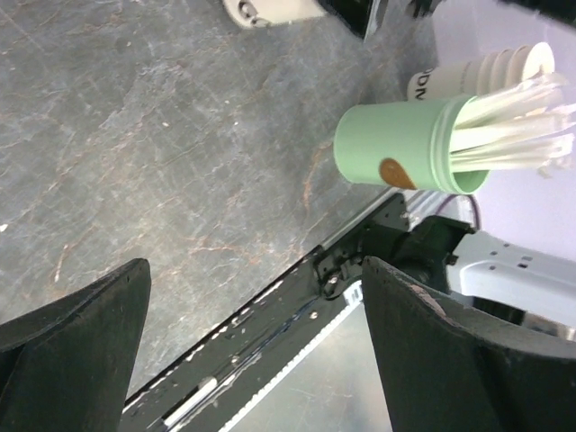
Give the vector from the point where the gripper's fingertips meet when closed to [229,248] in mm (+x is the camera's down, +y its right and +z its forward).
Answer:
(18, -54, 283)

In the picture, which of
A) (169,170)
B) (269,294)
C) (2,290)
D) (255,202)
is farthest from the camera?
(269,294)

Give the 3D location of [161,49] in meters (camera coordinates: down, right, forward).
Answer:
(-0.153, -0.117, 0.349)

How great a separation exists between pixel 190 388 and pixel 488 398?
41.8 cm

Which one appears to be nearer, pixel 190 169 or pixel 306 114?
pixel 190 169

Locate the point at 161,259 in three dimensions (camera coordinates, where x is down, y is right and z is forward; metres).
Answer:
(0.044, -0.128, 0.382)

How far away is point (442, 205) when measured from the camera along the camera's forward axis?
705mm

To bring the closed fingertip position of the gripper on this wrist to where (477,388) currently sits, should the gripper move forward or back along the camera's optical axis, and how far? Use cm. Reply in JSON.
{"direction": "back", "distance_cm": 7.5}

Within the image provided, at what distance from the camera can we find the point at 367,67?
53.2 cm

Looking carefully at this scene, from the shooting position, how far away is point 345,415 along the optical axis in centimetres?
62.0

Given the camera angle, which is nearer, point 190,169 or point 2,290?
point 2,290

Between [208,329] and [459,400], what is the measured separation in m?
0.384

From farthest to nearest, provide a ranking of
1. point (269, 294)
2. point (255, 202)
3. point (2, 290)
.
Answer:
point (269, 294)
point (255, 202)
point (2, 290)

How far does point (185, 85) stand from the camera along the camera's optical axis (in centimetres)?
36.9

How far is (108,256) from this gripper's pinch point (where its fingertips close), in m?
0.251

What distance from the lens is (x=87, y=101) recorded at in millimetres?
315

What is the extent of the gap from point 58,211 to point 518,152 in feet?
1.519

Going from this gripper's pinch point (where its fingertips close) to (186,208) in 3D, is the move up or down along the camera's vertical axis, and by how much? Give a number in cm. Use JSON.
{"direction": "up", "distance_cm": 2.7}

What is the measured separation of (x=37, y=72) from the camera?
0.946 ft

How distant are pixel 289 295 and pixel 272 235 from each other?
0.088 m

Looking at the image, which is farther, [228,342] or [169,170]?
[228,342]

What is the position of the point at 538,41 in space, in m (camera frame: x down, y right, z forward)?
(-0.245, 0.351, 0.571)

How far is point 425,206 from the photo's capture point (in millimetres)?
670

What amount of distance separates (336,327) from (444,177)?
0.270m

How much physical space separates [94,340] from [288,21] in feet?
1.113

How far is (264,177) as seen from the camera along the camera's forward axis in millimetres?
448

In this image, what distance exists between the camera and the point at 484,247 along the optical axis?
44.0cm
